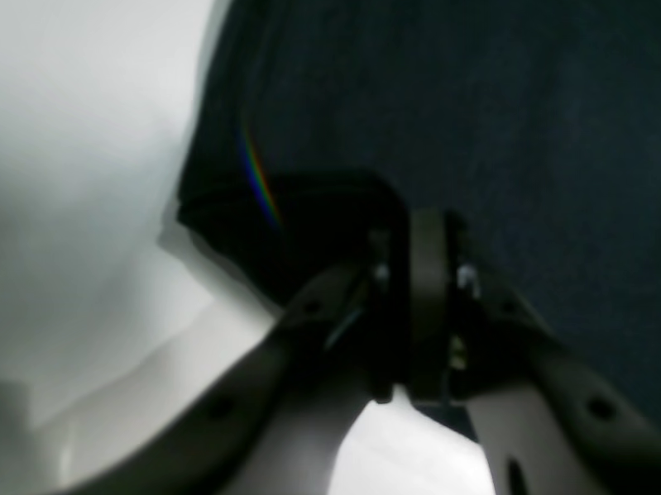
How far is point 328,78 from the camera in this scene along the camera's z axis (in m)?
0.197

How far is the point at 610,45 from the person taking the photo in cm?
21.9

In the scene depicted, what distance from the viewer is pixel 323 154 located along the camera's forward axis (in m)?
0.193

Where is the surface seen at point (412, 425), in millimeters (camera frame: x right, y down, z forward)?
(36, 77, 191)

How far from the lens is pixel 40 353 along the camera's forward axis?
0.562 ft

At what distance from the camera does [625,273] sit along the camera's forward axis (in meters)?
0.203

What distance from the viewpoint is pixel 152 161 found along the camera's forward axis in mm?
174

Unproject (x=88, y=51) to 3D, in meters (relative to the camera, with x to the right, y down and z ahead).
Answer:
(-0.081, -0.067, 0.171)

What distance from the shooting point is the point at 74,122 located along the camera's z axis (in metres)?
0.169

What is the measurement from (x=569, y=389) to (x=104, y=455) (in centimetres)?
16.3

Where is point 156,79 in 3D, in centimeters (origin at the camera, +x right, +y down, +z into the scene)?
(-6.1, -6.0, 17.5)

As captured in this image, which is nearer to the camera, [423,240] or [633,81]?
[423,240]

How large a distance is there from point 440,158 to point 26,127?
15.1 cm

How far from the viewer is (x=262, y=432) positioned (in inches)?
2.42

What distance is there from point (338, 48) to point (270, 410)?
0.174m

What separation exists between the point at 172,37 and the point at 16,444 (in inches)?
5.86

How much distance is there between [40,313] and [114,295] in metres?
0.023

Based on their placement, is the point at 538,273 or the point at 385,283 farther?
the point at 538,273

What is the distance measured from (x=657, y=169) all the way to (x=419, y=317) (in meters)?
0.202

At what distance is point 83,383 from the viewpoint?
0.172m

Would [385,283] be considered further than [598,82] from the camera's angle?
No
